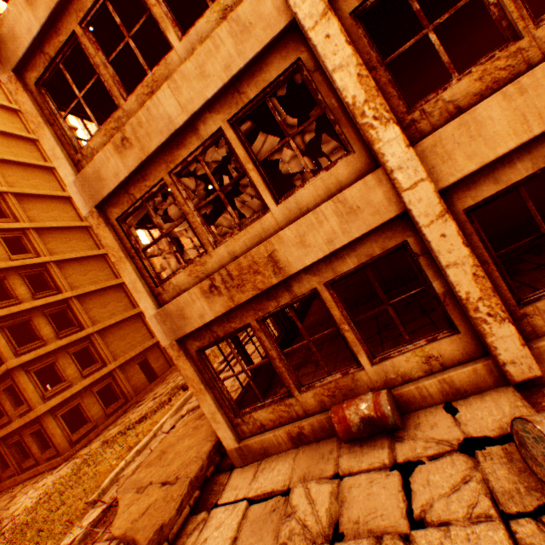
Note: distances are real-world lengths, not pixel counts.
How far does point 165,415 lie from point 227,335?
25.3 ft

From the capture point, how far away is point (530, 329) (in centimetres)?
370

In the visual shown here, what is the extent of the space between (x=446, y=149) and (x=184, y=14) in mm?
6678

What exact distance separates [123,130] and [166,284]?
282 cm

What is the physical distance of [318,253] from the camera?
165 inches

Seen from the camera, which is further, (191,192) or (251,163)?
(191,192)

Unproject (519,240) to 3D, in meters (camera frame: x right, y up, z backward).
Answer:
(6.32, 0.82, -6.96)

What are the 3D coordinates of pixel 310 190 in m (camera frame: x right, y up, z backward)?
(0.58, 1.26, -4.17)

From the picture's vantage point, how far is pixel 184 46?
4301mm

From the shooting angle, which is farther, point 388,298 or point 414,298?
point 388,298

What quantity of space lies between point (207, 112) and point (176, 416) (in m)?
9.96

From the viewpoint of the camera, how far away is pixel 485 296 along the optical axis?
3596 mm

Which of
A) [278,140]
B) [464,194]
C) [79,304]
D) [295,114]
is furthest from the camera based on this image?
[79,304]

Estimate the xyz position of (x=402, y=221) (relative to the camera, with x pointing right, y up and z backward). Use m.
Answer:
(1.85, 0.72, -3.89)

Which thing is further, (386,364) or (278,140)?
(278,140)

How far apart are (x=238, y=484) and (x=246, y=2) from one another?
7672 millimetres

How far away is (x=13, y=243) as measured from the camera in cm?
2092

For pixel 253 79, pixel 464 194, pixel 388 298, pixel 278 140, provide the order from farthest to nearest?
pixel 388 298 → pixel 278 140 → pixel 253 79 → pixel 464 194

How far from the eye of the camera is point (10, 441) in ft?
56.7

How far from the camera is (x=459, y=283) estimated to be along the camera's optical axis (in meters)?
3.66

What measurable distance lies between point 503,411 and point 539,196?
965cm

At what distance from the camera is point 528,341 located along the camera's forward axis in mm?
3727

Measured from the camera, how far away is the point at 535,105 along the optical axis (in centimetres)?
315
